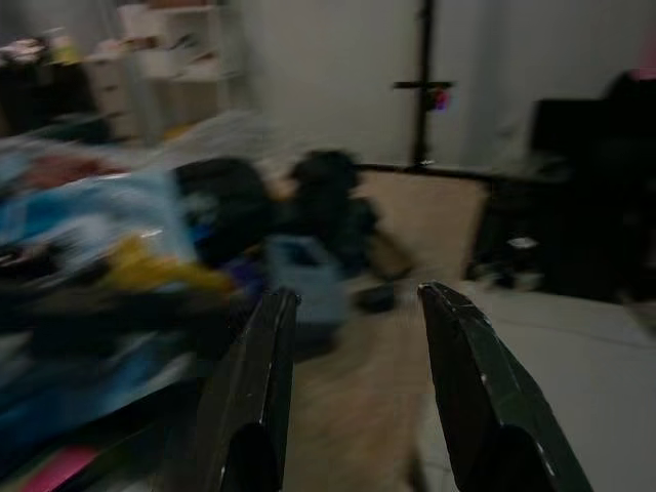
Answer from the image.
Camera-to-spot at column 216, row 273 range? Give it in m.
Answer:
0.238
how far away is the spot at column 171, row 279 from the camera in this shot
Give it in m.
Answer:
0.200
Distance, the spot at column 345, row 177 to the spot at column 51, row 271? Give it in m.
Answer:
0.205
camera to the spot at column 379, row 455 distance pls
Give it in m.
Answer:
0.198
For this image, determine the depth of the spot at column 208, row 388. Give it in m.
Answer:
0.074
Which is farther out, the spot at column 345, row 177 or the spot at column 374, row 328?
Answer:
spot at column 345, row 177
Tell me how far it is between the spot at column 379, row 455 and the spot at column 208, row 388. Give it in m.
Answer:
0.151
